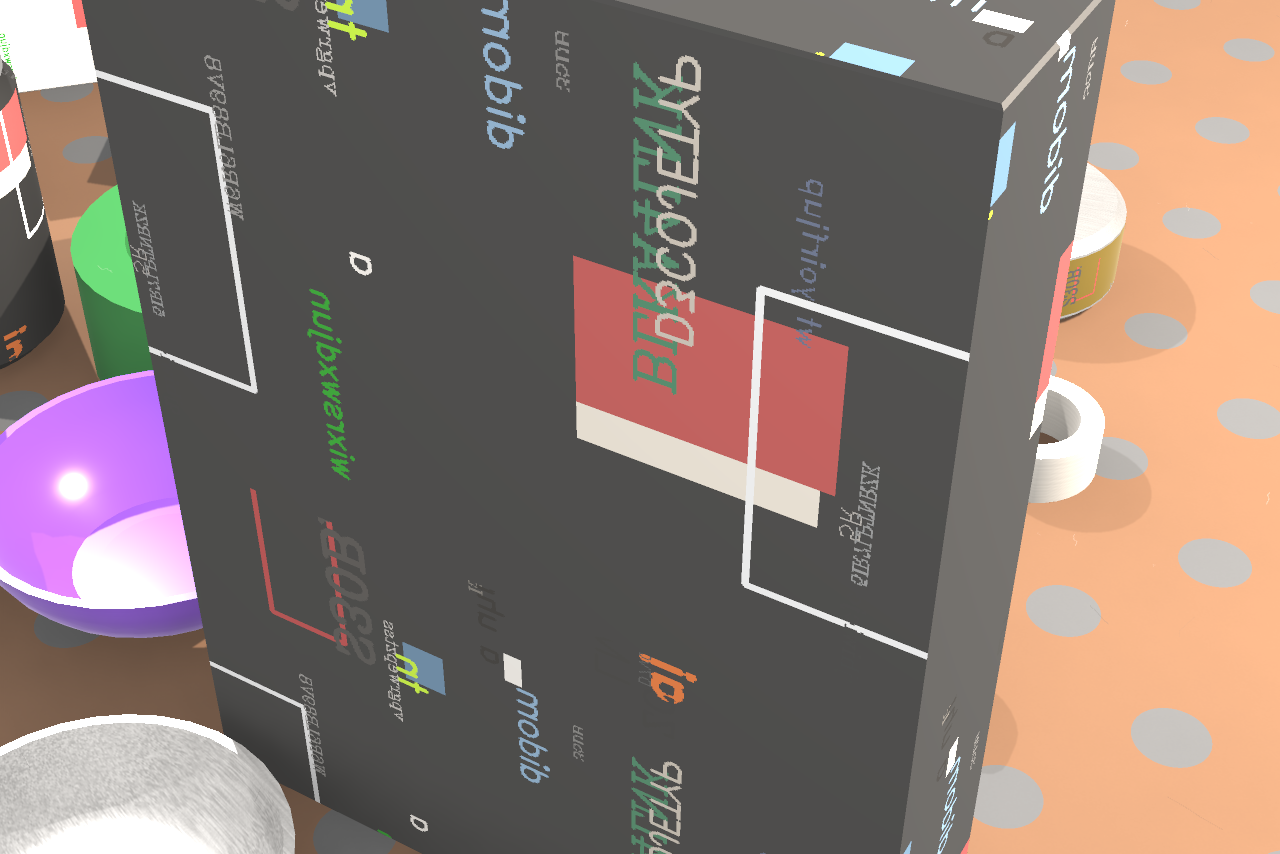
Q1. How far back from the lens is point (1193, 81)? [millimeters]
A1. 869 mm

Q2. How far back from the lens is point (785, 813)? [millimeters]
A2. 429 mm

Q3. How far back from the lens is point (739, 548)? [millimeters]
A3. 389 mm

Q4. How far back from the lens is point (1261, 468)? [millimeters]
A4. 653 mm

Q5. How far back from the lens is point (191, 638)? [millimeters]
A5. 587 mm

Q6. How far back from the lens is point (215, 422)? [millimeters]
A6. 460 mm

Q7. Point (851, 719): more than 200 mm from the lens or not?
A7. yes

